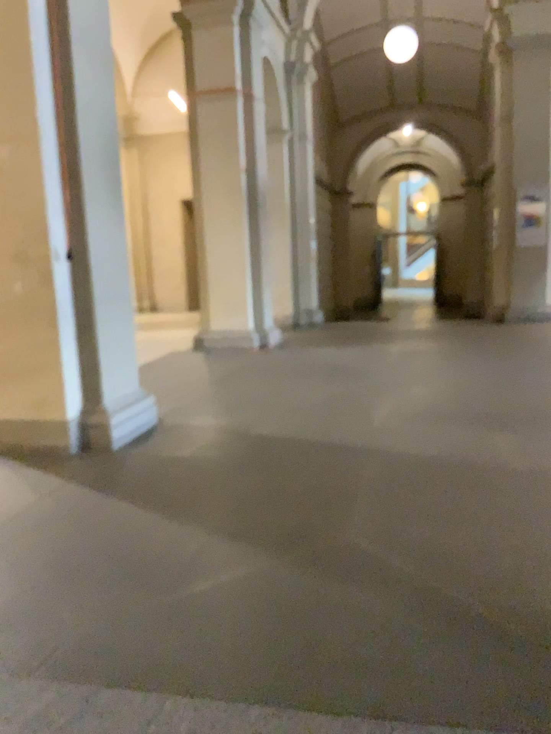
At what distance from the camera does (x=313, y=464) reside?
3479mm

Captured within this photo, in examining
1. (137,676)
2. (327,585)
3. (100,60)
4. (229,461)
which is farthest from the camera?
(100,60)

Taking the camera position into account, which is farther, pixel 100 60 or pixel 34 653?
pixel 100 60

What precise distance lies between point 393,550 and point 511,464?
124cm

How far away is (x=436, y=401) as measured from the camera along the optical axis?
15.6 ft

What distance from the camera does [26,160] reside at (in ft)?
12.2

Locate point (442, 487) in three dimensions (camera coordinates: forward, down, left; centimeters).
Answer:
(308, 64, -83)

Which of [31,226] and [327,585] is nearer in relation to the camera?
[327,585]

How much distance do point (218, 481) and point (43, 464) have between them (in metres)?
1.16

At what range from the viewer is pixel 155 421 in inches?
176

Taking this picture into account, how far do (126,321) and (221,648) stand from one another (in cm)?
272

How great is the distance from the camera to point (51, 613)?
210cm

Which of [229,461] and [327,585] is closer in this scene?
[327,585]

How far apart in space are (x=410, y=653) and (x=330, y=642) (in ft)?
0.78

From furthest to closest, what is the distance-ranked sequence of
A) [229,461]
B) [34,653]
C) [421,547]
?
1. [229,461]
2. [421,547]
3. [34,653]

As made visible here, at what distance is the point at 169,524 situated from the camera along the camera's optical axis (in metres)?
2.78

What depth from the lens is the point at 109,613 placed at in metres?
2.08

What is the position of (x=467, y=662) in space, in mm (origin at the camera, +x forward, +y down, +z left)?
(1760, 857, -546)

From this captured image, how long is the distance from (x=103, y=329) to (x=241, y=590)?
2329 millimetres

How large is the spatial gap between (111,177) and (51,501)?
2.12 m

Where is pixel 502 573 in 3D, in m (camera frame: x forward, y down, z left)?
(2.24, 0.77, -0.82)

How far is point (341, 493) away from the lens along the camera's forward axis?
3.05m

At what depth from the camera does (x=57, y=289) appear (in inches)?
149
